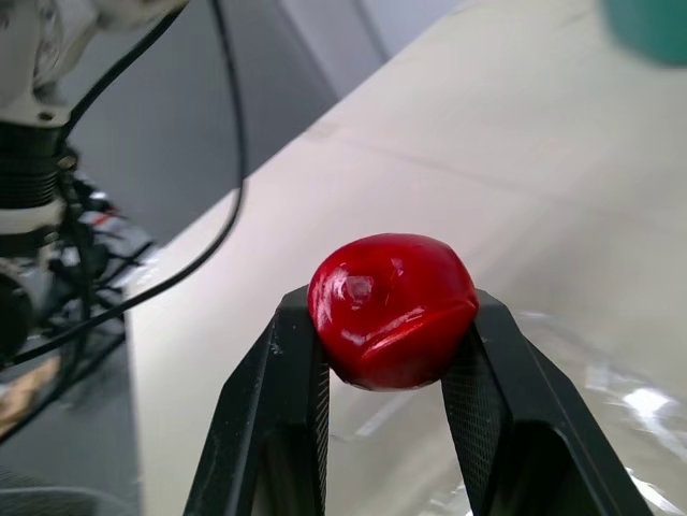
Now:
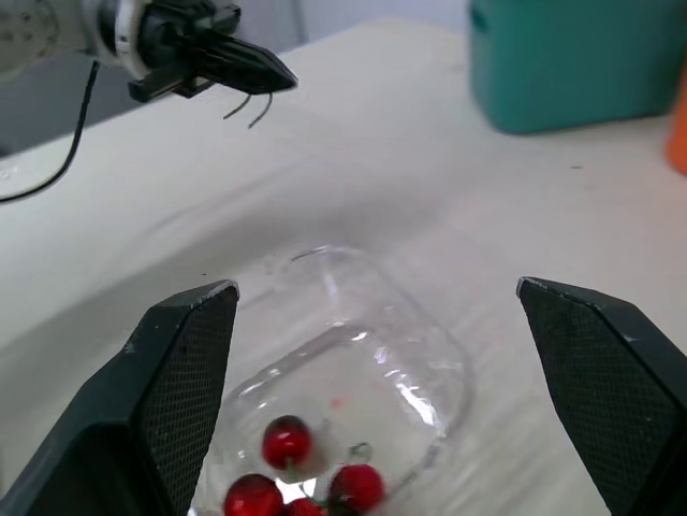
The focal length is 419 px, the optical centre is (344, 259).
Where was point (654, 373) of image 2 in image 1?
on the gripper
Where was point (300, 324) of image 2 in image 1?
hidden
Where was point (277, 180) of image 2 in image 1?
[390, 215]
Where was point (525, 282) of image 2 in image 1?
on the gripper
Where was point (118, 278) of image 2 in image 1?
hidden
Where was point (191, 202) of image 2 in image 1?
[306, 265]
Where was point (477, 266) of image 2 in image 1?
out of view
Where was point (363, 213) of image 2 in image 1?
[506, 229]
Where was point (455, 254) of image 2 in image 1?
[667, 255]
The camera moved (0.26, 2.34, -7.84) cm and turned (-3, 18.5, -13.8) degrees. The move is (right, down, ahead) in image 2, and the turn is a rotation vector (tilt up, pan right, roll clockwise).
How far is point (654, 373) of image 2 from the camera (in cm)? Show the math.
Match in image 1: it moves with the camera, so can't triangulate
Depth by eye ≈ 6.0 cm
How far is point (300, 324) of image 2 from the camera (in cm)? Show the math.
Match in image 1: hidden, so can't triangulate
Depth by eye ≈ 33.7 cm
